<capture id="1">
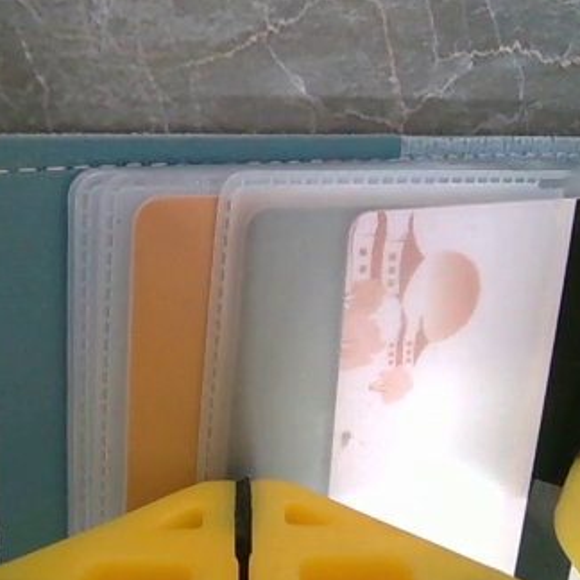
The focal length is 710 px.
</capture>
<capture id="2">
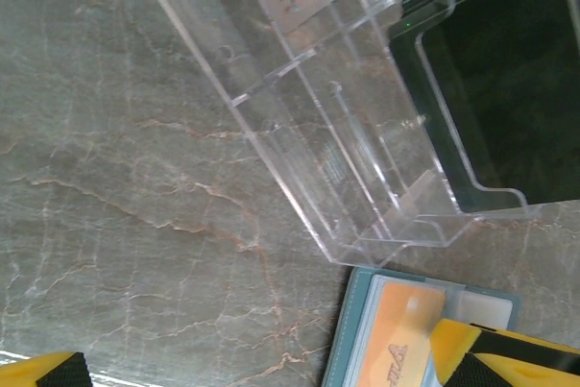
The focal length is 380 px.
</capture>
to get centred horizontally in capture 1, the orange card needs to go right.
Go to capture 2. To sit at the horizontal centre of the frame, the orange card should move left.
